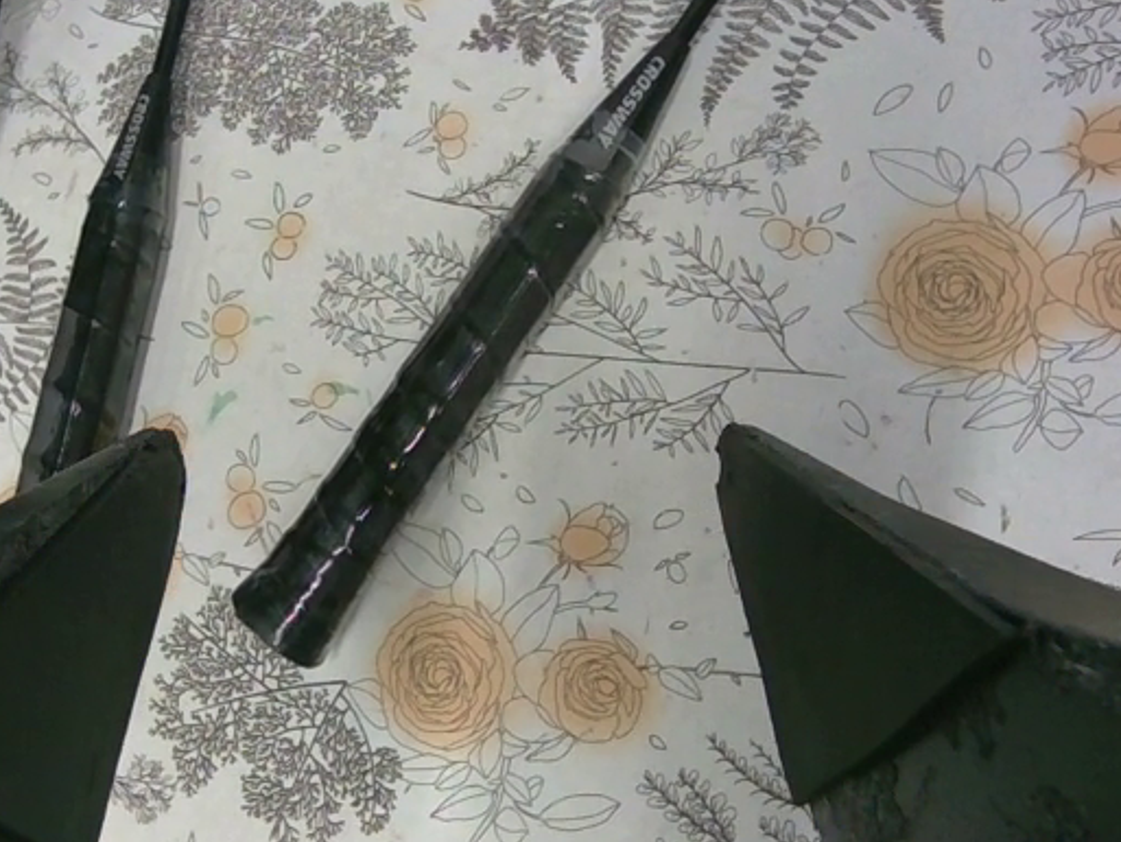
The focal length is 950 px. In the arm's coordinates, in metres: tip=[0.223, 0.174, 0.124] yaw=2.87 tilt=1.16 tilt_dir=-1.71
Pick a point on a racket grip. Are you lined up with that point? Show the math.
Racket grip: pixel (435, 392)
Going straight down, the gripper lands at: (580, 513)
Error right in the picture ≈ -0.034 m
Error up in the picture ≈ 0.031 m
Picture right, in the arm's axes = (cos(yaw), sin(yaw)) = (cos(2.87), sin(2.87)) = (-0.963, 0.268)
Picture up, in the arm's axes = (-sin(yaw), cos(yaw)) = (-0.268, -0.963)
Move = error right × picture right + error up × picture up = -0.034 × (-0.963, 0.268) + 0.031 × (-0.268, -0.963) = (0.024, -0.039) m
New position = tip + move = (0.223, 0.174) + (0.024, -0.039) = (0.247, 0.135) m
Length of the move = √(0.024² + (-0.039)²) = 0.046 m
Lined up (within 0.02 m)? 0.046 ≥ 0.02, so no
